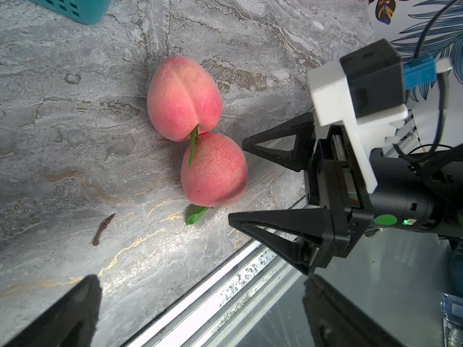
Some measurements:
<question>Which way and how far, on each of its three axes, should the hand travel to reach the big pink peach at x=184, y=98? (Unit: centimeters) No need to be exact.</question>
<answer>Travel 2 cm to the left, 5 cm up and 13 cm forward.</answer>
<question>Work out where to send the fingers, relative to themselves, to reach the teal basket at x=82, y=3. (Unit: centimeters) No need to be exact.</question>
<answer>You'd move 11 cm to the left, 12 cm up and 16 cm forward.</answer>
